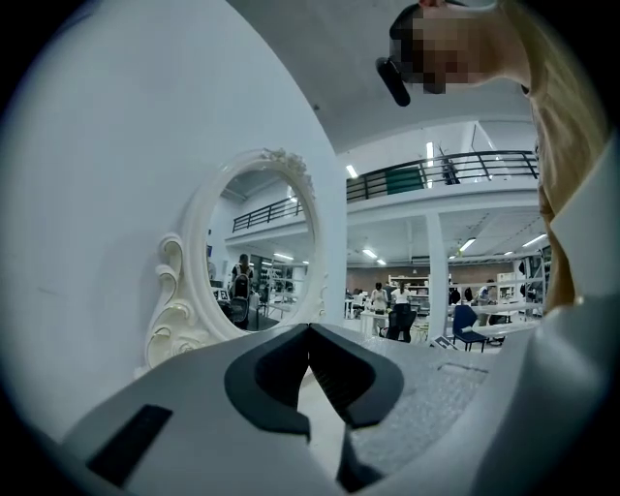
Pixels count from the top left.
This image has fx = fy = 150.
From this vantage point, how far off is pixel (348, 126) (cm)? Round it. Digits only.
312
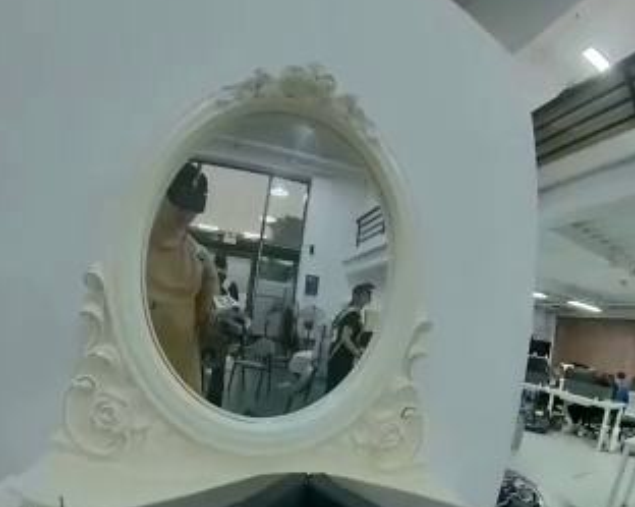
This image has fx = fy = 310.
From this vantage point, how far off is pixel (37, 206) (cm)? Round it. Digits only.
43
